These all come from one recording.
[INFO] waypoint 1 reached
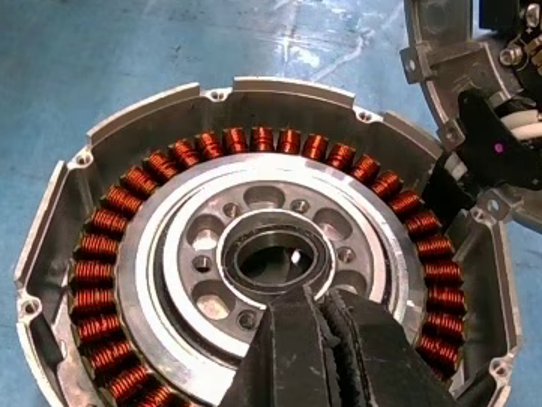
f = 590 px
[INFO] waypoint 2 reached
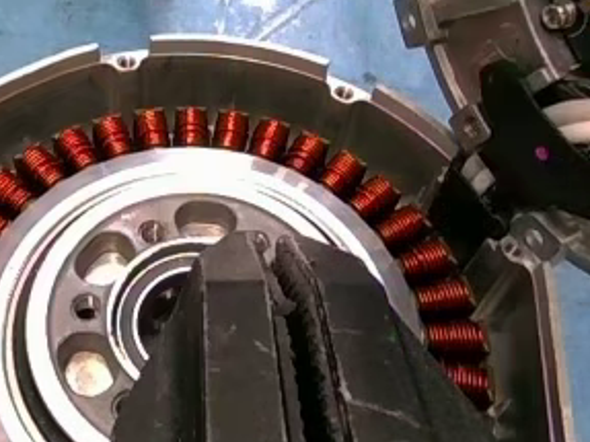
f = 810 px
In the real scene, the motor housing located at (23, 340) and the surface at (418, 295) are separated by 54 mm, point to point.
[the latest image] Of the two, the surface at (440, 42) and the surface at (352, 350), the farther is the surface at (440, 42).
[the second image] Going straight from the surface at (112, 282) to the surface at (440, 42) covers 57 mm.
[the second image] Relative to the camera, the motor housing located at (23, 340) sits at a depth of 102 mm.
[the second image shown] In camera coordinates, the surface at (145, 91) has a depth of 126 mm.
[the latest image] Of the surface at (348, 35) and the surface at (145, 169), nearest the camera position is the surface at (145, 169).
